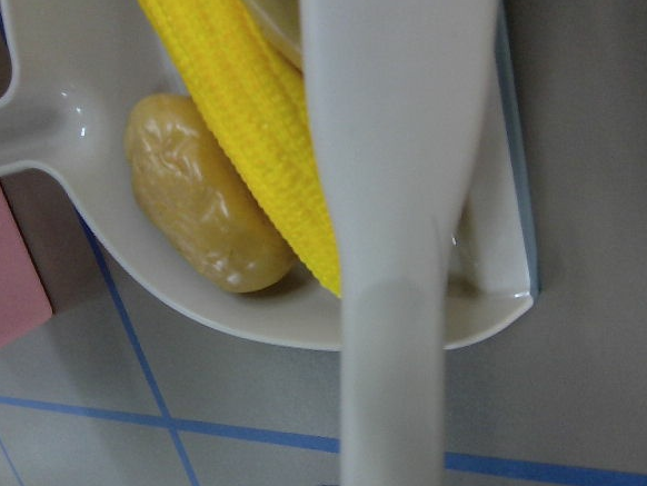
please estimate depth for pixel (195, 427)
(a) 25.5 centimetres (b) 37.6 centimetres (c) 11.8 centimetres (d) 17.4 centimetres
(b)
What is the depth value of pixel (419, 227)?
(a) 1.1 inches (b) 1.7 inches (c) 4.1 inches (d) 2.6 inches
(c)
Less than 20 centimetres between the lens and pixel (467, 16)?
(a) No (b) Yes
(b)
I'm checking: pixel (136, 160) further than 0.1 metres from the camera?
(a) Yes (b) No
(a)
